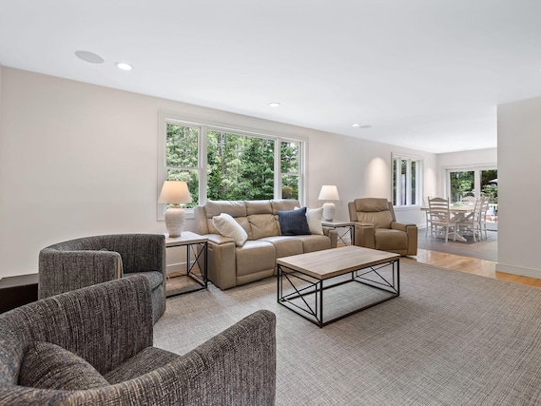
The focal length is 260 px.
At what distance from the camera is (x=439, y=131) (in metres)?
5.41

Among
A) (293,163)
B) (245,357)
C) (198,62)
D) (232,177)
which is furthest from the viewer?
(293,163)

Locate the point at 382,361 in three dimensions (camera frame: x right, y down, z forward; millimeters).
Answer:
(733, 1038, 1722)

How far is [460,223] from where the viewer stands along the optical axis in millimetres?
6003

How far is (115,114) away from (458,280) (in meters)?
4.63

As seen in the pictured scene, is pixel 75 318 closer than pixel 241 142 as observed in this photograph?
Yes

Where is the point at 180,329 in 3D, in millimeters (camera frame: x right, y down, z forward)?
(-738, 1030, 2147)

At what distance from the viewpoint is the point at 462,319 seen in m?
2.25

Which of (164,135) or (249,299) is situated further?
(164,135)

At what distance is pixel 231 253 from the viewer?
2.98m

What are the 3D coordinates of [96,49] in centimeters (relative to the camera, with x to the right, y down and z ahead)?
(-155, -136, 234)

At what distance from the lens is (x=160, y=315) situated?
2329 millimetres

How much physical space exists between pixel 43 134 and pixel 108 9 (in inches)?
68.4

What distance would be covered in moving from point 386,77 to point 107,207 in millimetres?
3535

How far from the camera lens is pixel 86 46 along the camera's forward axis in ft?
7.48

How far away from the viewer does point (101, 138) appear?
3105 mm

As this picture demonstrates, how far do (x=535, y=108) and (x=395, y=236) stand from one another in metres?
2.46

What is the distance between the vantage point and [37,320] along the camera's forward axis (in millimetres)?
856

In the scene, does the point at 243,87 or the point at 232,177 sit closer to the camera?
the point at 243,87

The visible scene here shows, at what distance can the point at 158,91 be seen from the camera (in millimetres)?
3269

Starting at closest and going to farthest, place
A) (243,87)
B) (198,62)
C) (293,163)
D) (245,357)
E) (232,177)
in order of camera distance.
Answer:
(245,357) < (198,62) < (243,87) < (232,177) < (293,163)

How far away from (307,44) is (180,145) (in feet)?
7.50

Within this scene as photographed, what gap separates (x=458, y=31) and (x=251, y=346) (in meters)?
2.65
